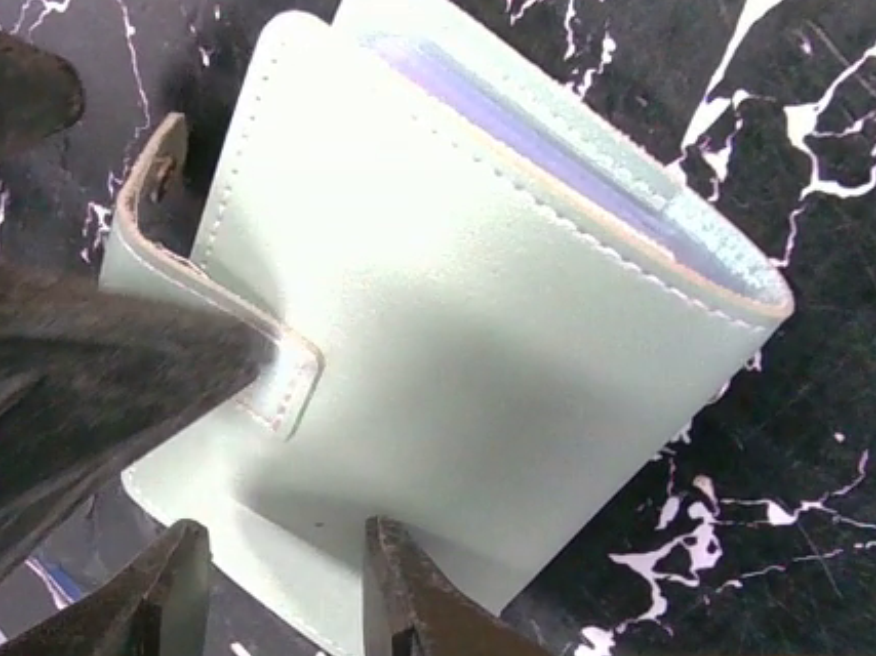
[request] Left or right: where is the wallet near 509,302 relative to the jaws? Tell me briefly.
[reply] Right for the wallet near 509,302.
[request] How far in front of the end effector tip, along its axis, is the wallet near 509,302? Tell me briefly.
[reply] Something like 0.8 centimetres.
